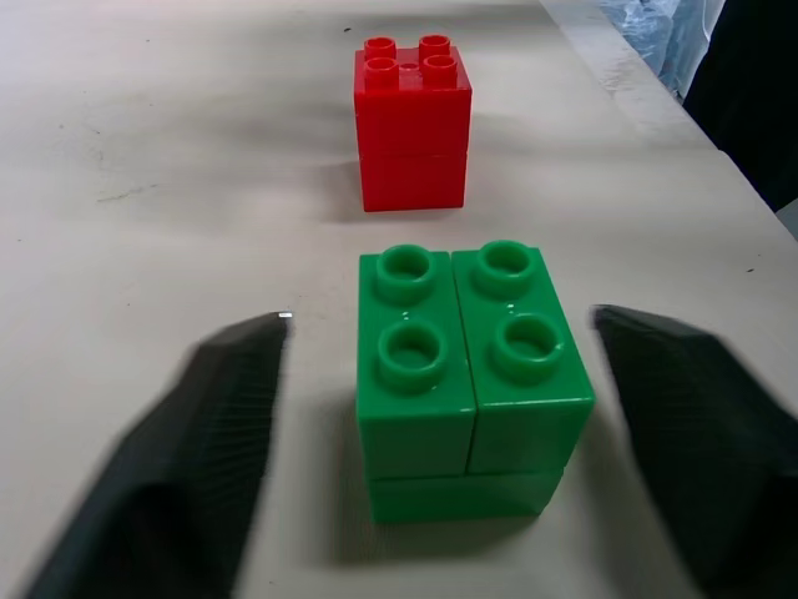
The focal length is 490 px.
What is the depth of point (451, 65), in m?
0.126
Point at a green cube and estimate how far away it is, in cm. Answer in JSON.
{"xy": [417, 406], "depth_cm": 6.9}
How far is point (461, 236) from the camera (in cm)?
14.1
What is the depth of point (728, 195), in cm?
15.3
